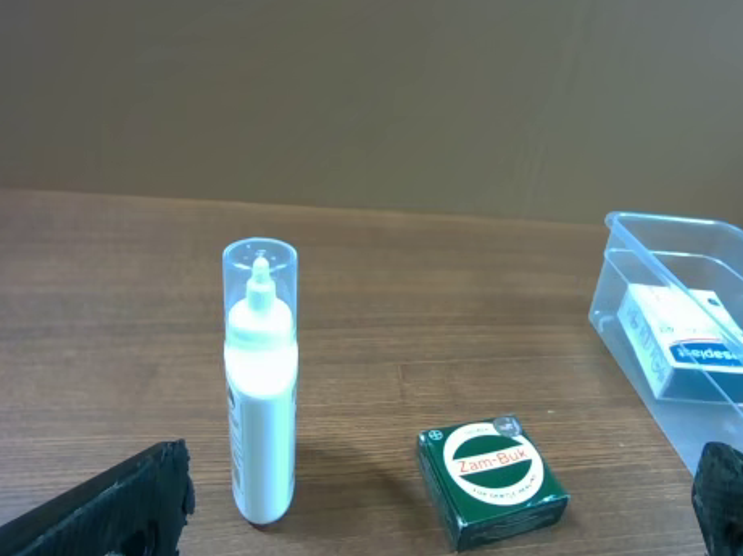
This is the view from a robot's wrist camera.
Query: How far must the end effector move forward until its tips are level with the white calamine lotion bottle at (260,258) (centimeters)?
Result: 11.9 centimeters
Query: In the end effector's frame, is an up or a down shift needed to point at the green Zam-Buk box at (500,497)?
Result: Down
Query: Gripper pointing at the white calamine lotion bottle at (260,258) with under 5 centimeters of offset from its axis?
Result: No
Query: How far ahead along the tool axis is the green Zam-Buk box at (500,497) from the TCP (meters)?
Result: 0.122 meters
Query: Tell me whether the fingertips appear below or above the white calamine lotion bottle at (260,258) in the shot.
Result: Below
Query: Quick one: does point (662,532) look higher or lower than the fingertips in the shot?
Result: Lower
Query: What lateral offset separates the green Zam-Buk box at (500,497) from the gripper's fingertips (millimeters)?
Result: Right: 28 millimeters
